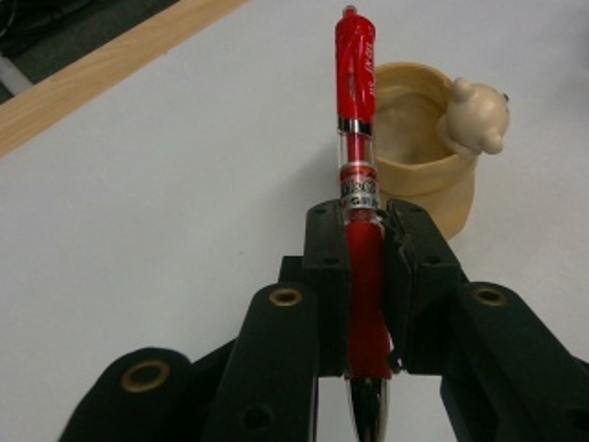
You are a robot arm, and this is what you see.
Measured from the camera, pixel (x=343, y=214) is 10.5 cm away.
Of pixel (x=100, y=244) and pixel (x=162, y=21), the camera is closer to pixel (x=100, y=244).
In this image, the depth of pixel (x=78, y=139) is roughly 33.2 cm.
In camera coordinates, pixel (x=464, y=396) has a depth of 6.8 cm.
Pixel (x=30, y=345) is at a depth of 24.2 cm.
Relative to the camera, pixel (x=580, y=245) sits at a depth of 22.6 cm.
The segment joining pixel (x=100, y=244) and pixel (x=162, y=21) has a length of 29.2 cm.
